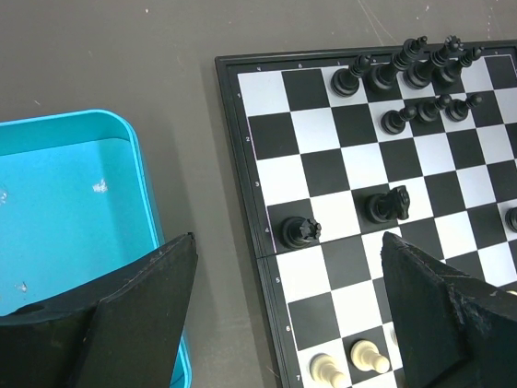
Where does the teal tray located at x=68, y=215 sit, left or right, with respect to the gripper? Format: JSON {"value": "left"}
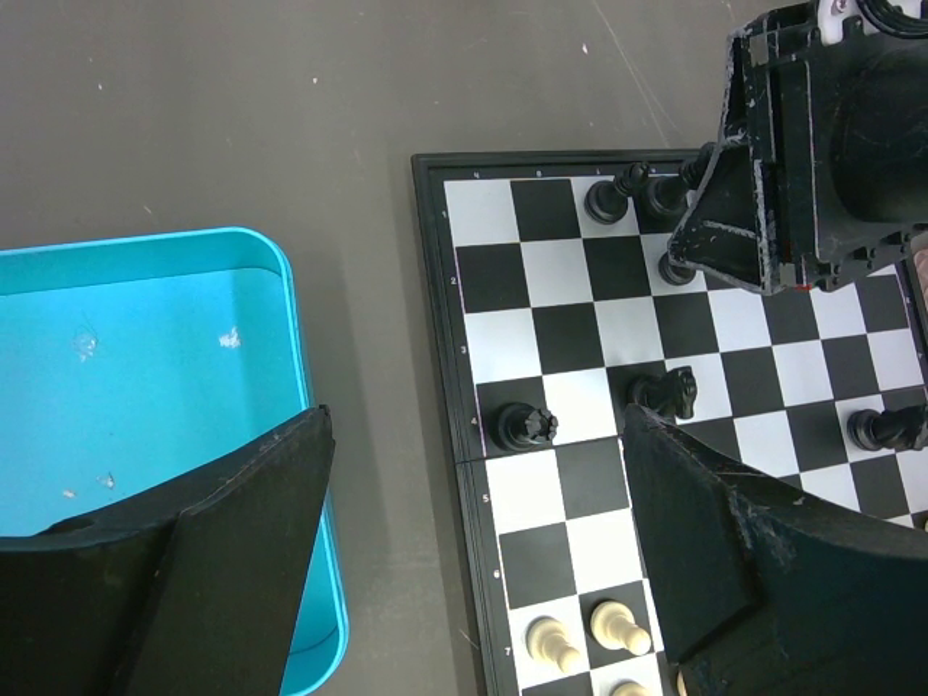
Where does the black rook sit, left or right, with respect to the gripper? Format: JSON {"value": "right"}
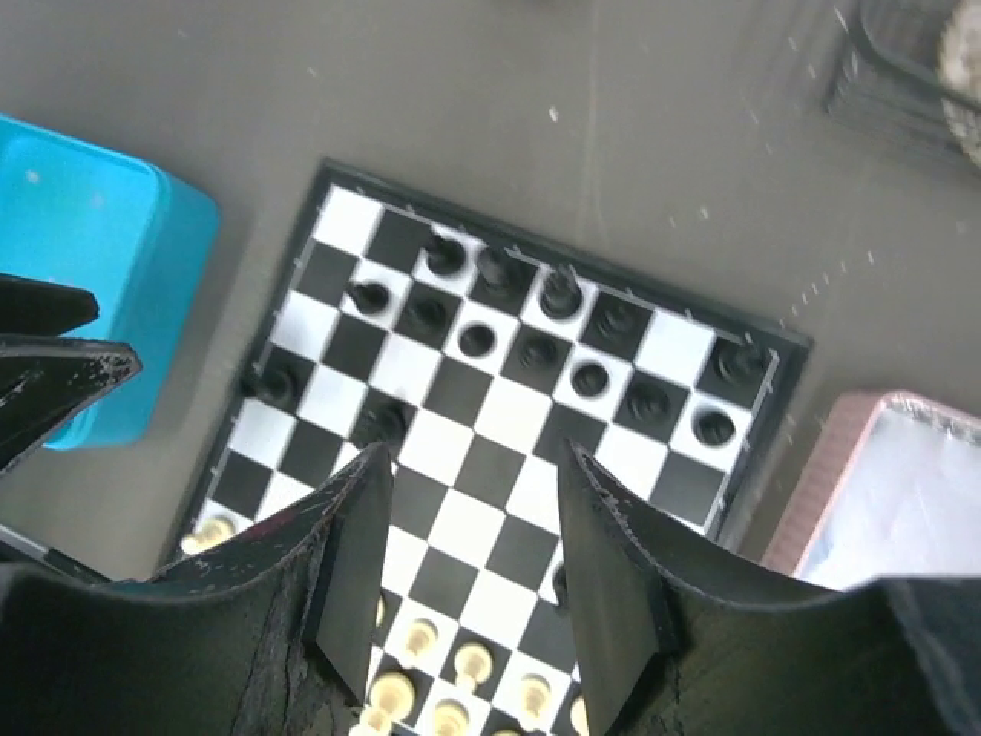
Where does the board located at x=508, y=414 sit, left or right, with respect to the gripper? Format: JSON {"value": "right"}
